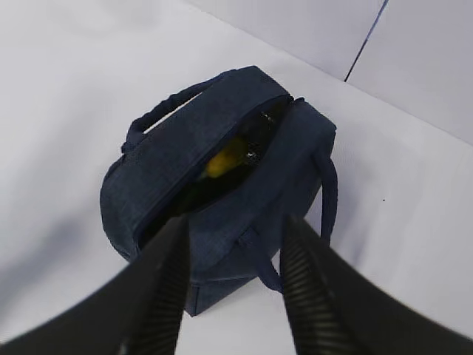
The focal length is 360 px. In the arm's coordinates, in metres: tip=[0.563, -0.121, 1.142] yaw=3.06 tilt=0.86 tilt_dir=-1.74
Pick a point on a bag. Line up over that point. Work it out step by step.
Bag: pixel (157, 183)
Going straight down, the gripper lands at: (202, 300)
Gap right in the picture ≈ -0.044 m
Gap up in the picture ≈ 0.086 m
Picture right, in the arm's axes = (cos(yaw), sin(yaw)) = (cos(3.06), sin(3.06)) = (-0.997, 0.082)
Picture up, in the arm's axes = (-sin(yaw), cos(yaw)) = (-0.082, -0.997)
Move = gap right · picture right + gap up · picture up = -0.044 · (-0.997, 0.082) + 0.086 · (-0.082, -0.997) = (0.037, -0.089) m
New position = tip + move = (0.563, -0.121) + (0.037, -0.089) = (0.600, -0.210) m
Distance to move = √(0.037² + (-0.089)²) = 0.096 m
Lined up already (within 0.02 m)? 0.096 ≥ 0.02, so no
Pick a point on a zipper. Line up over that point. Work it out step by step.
Zipper: pixel (193, 174)
Going straight down, the gripper lands at: (202, 300)
Gap right in the picture ≈ -0.015 m
Gap up in the picture ≈ 0.096 m
Picture right, in the arm's axes = (cos(yaw), sin(yaw)) = (cos(3.06), sin(3.06)) = (-0.997, 0.082)
Picture up, in the arm's axes = (-sin(yaw), cos(yaw)) = (-0.082, -0.997)
Move = gap right · picture right + gap up · picture up = -0.015 · (-0.997, 0.082) + 0.096 · (-0.082, -0.997) = (0.007, -0.097) m
New position = tip + move = (0.563, -0.121) + (0.007, -0.097) = (0.570, -0.218) m
Distance to move = √(0.007² + (-0.097)²) = 0.097 m
Lined up already (within 0.02 m)? 0.097 ≥ 0.02, so no
